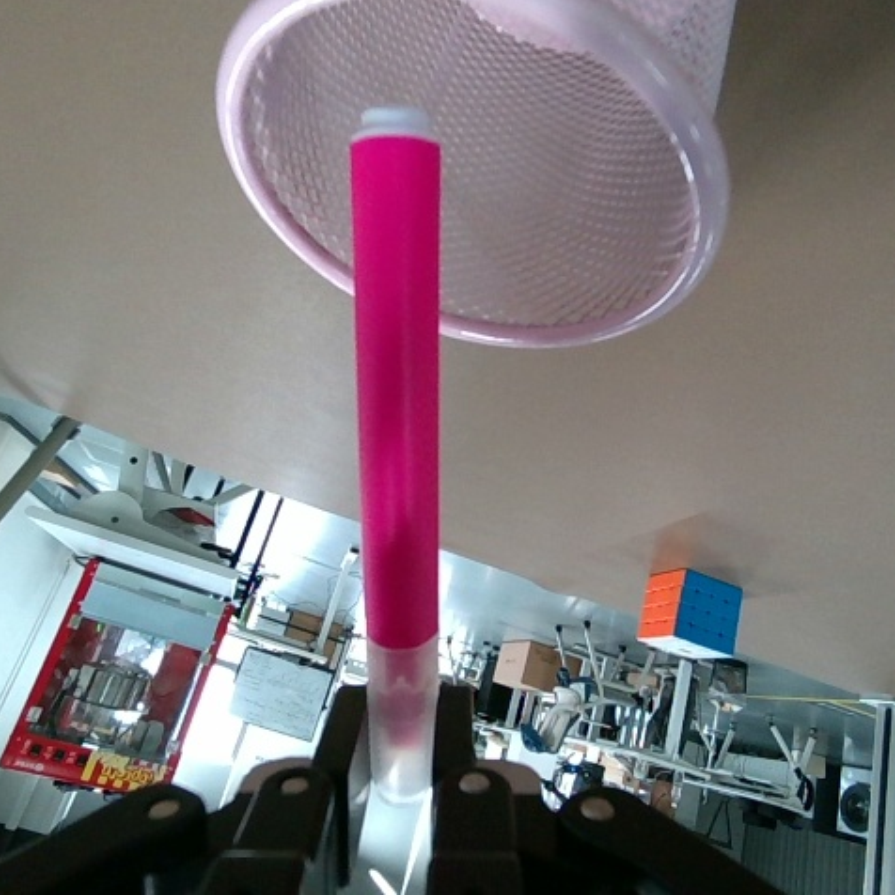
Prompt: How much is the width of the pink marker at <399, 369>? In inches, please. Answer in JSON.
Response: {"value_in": 0.5}

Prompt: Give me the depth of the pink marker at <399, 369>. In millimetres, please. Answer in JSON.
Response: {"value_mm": 116}

